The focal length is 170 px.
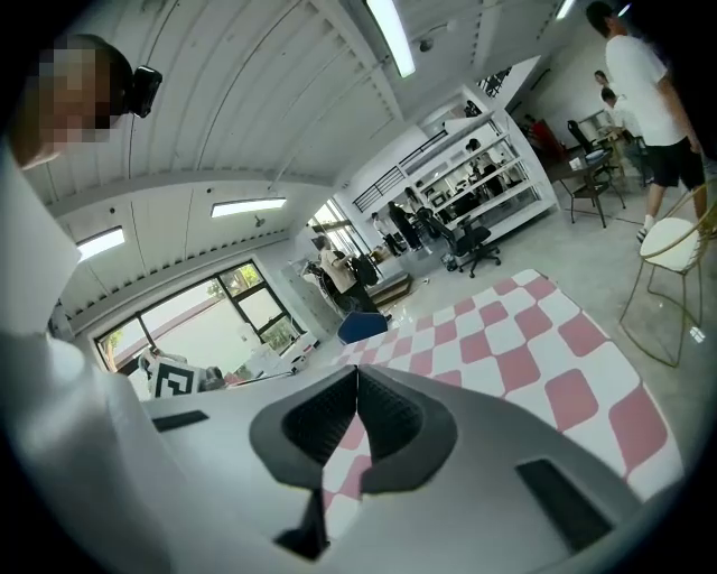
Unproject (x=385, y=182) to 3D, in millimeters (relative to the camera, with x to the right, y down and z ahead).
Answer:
(1227, -4588, 6952)

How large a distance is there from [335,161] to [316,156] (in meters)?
0.590

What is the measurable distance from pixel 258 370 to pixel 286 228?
3.570 meters

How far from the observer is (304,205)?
3.804 meters

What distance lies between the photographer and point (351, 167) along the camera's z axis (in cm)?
314.8

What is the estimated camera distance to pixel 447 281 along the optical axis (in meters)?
2.447

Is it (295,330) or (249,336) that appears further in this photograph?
(295,330)

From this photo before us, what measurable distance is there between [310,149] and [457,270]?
3.048 metres

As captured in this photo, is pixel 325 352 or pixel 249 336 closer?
pixel 249 336

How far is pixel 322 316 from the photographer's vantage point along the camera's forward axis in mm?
3667

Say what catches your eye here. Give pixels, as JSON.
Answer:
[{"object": "table", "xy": [538, 348]}]

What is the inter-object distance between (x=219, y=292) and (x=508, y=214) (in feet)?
20.039

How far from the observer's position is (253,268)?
3.619m

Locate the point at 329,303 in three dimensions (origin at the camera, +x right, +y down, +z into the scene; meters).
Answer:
(-0.543, 0.375, 3.123)

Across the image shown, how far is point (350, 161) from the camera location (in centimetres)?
308.1

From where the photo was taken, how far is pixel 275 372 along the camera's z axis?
261.7cm

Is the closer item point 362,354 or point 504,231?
point 362,354

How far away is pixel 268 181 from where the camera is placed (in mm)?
2033
